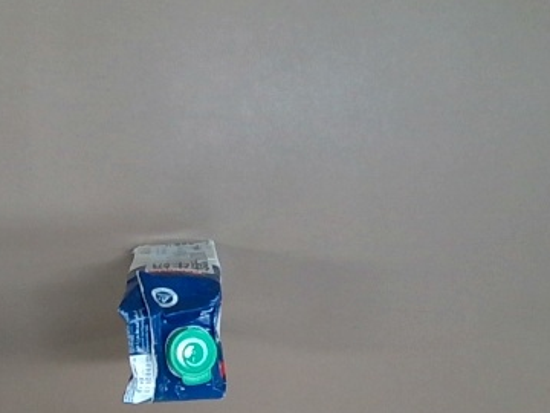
Check whether the width of the green cap is under 2 centimetres.
Answer: No.
Estimate how far from the lens the green cap is. Spell it out.
Answer: Thirty-seven centimetres.
